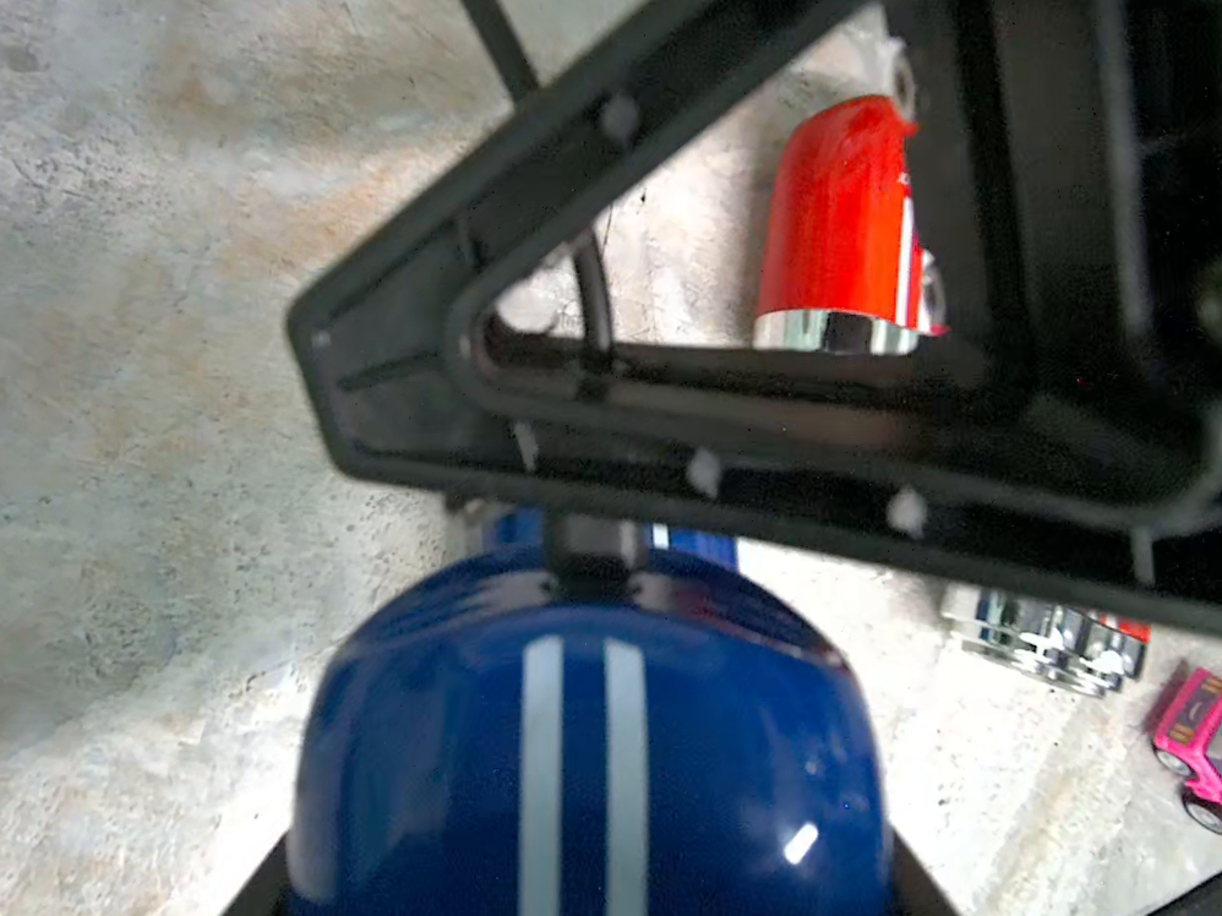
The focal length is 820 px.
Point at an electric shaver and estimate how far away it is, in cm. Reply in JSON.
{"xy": [576, 779], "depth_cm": 6.6}
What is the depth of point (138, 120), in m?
0.160
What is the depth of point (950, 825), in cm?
22.7
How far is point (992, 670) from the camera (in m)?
0.234
